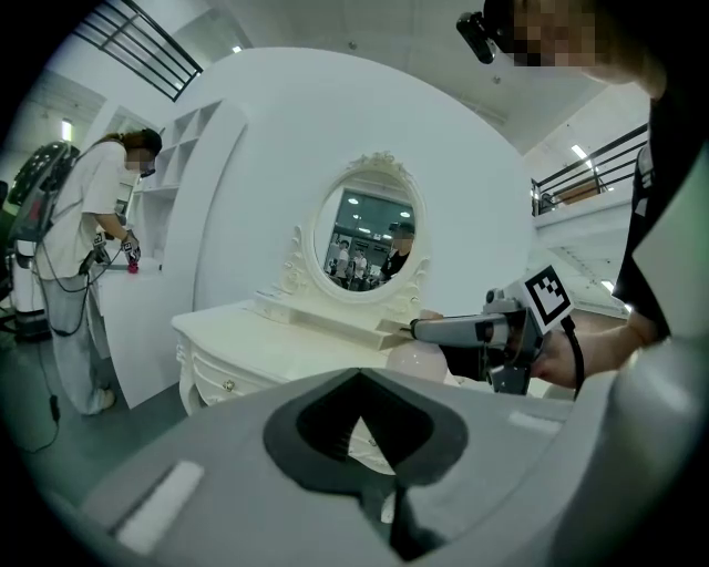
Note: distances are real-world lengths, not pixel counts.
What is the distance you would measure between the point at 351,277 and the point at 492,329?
64.0 centimetres

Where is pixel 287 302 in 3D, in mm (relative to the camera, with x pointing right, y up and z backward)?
(-275, -74, -636)

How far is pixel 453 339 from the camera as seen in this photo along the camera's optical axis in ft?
0.52

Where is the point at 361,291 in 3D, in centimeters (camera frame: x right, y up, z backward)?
(2.3, -3.3, -74.0)

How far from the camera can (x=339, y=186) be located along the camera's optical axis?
72.9 centimetres

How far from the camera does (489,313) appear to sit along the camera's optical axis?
0.19 meters

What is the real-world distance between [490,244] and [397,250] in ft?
1.56

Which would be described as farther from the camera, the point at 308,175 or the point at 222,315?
the point at 308,175

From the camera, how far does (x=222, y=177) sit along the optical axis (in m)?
0.80

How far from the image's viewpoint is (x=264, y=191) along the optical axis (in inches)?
30.59

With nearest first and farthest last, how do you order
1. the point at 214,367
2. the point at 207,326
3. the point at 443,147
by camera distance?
the point at 214,367
the point at 207,326
the point at 443,147

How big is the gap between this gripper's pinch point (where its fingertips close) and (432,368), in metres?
0.10

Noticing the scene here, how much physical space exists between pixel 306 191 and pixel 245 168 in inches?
19.77

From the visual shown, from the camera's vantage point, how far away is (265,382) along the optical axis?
1.138 feet

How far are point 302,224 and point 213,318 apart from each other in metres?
0.53

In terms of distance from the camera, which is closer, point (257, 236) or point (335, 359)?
point (335, 359)

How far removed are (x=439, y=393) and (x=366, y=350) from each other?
58.2 cm

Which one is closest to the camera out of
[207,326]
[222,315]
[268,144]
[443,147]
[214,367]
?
[214,367]

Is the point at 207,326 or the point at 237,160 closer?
the point at 207,326

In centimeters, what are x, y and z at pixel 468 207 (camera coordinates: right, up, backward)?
(53.1, 36.7, -66.9)

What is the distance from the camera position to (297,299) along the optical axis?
2.349 feet

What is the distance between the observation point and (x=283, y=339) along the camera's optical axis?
0.52 metres

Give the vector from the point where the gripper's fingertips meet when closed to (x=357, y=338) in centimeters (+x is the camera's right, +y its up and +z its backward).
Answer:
(-0.5, -16.3, -54.1)

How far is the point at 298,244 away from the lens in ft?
2.38

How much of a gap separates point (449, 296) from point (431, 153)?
2.306ft

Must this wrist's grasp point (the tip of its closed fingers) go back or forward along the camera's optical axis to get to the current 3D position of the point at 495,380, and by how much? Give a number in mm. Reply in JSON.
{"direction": "forward", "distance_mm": 32}

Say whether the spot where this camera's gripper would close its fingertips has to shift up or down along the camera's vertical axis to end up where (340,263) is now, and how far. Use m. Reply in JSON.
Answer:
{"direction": "up", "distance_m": 0.152}
